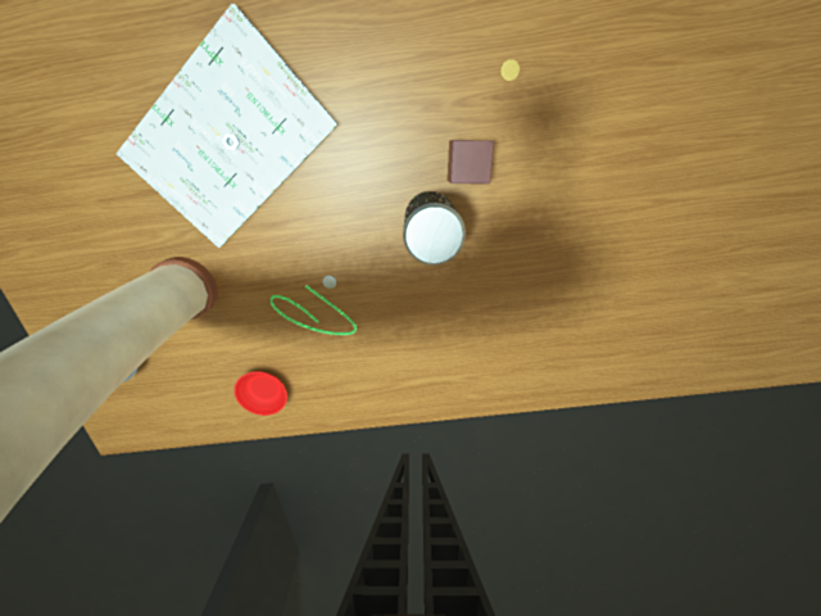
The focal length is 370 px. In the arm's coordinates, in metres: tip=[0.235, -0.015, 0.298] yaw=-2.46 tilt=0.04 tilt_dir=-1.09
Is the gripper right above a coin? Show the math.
Coin: pixel (329, 281)
Where the gripper would land: (413, 255)
Offset right in the image ≈ -0.121 m
Offset up in the image ≈ -0.071 m
Image right, in the arm's axes = (cos(yaw), sin(yaw)) = (cos(-2.46), sin(-2.46)) = (-0.777, -0.630)
Image up, in the arm's axes = (-sin(yaw), cos(yaw)) = (0.630, -0.777)
Move = offset right · image right + offset up · image up = -0.121 · (-0.777, -0.630) + (-0.071) · (0.630, -0.777) = (0.049, 0.131) m
Target = tip + move = (0.235, -0.015) + (0.049, 0.131) = (0.284, 0.116) m
Length of the move = √(0.049² + 0.131²) = 0.140 m
Lined up (within 0.02 m)? 0.140 ≥ 0.02, so no
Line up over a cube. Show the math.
Cube: pixel (470, 161)
Where the gripper would land: (413, 255)
Offset right in the image ≈ 0.067 m
Offset up in the image ≈ 0.092 m
Image right, in the arm's axes = (cos(yaw), sin(yaw)) = (cos(-2.46), sin(-2.46)) = (-0.777, -0.630)
Image up, in the arm's axes = (-sin(yaw), cos(yaw)) = (0.630, -0.777)
Move = offset right · image right + offset up · image up = 0.067 · (-0.777, -0.630) + 0.092 · (0.630, -0.777) = (0.006, -0.114) m
Target = tip + move = (0.235, -0.015) + (0.006, -0.114) = (0.241, -0.129) m
Length of the move = √(0.006² + (-0.114)²) = 0.114 m
Already lined up (within 0.02 m)? 0.114 ≥ 0.02, so no
